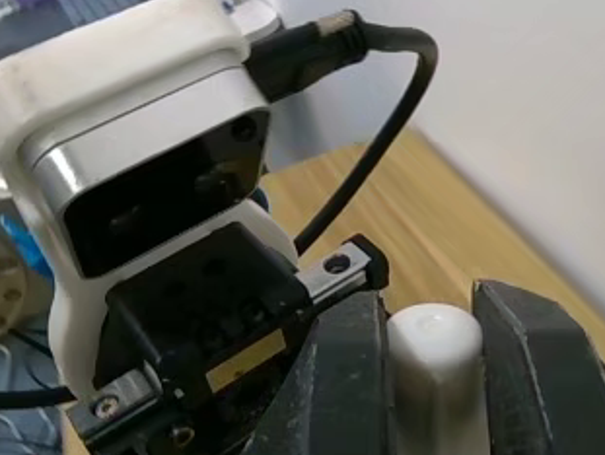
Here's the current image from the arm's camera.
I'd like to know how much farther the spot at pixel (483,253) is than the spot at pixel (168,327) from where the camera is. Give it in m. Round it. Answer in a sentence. Compared with the spot at pixel (168,327), the spot at pixel (483,253) is farther from the lens by 0.30 meters.
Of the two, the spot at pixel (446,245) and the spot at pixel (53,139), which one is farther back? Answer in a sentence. Seen from the camera, of the spot at pixel (446,245) and the spot at pixel (53,139) the further one is the spot at pixel (446,245).
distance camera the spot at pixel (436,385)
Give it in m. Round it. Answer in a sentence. Seen from the camera, the spot at pixel (436,385) lies at a depth of 0.09 meters.
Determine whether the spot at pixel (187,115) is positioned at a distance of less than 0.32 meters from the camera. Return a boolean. true
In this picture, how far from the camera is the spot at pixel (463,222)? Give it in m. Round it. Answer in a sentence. The z-distance from the camera to the spot at pixel (463,222) is 0.48 meters.
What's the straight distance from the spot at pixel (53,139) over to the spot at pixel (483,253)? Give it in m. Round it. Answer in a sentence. The Euclidean distance from the spot at pixel (53,139) to the spot at pixel (483,253) measures 0.36 meters.
